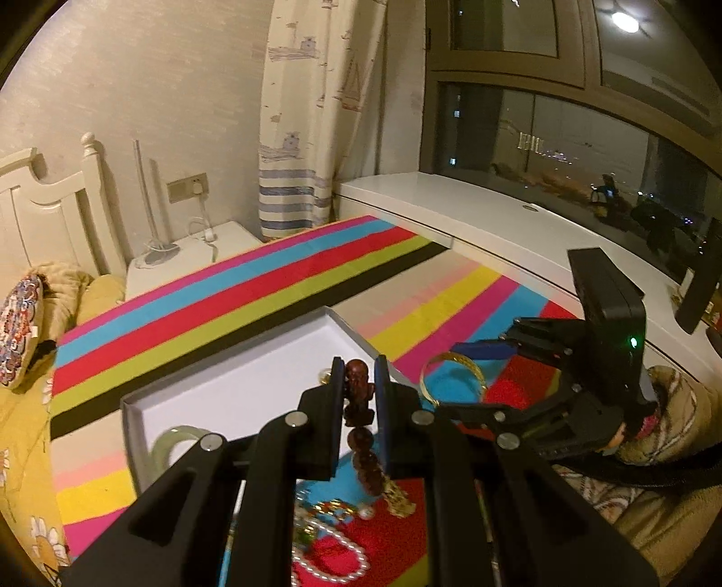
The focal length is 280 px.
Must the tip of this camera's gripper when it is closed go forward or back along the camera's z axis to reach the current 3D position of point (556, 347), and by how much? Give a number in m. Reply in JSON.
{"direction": "forward", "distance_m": 0.051}

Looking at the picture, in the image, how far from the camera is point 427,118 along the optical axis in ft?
2.788

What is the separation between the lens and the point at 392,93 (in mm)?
729

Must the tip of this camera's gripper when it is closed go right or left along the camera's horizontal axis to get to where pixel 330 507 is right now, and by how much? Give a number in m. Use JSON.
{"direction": "left", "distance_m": 0.024}

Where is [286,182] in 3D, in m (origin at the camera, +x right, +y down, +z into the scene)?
(-0.247, -0.383, 0.850)

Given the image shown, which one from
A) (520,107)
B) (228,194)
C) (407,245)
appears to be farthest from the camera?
(228,194)

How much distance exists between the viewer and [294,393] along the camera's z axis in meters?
0.273

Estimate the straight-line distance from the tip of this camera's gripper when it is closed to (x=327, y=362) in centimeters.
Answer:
18.9

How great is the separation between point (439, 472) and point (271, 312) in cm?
36.0

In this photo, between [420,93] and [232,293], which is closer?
[232,293]

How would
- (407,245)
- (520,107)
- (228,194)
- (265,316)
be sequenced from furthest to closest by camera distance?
(228,194)
(520,107)
(407,245)
(265,316)

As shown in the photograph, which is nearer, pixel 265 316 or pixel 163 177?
pixel 265 316

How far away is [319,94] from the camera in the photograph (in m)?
0.669

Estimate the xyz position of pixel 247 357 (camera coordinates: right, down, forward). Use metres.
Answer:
(-0.131, 0.069, 0.299)

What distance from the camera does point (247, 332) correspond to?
1.142 ft

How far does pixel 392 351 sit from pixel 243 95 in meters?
1.140

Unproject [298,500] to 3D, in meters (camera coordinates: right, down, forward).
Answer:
(-0.051, 0.167, 0.181)

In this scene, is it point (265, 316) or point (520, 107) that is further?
point (520, 107)

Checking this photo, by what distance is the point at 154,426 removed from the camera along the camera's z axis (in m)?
0.217

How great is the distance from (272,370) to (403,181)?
0.721 meters

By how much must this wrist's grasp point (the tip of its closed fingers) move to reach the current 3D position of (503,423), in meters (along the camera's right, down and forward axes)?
(0.093, 0.047, 0.019)

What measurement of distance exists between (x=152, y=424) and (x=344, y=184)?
0.733 m

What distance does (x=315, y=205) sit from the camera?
77.1cm

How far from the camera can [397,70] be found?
0.686 m

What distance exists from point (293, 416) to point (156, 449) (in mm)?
233

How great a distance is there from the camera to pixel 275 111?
727 mm
